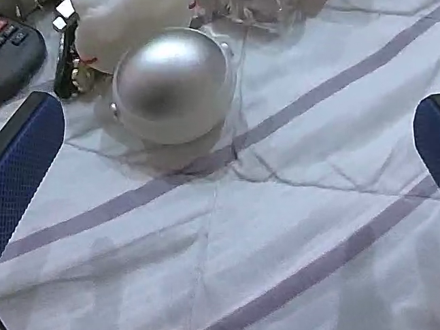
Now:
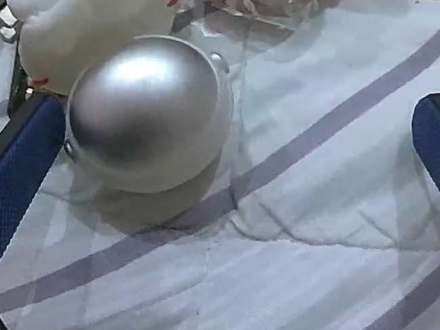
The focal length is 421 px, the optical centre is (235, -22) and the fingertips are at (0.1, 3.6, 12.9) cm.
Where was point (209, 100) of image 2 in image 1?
[220, 77]
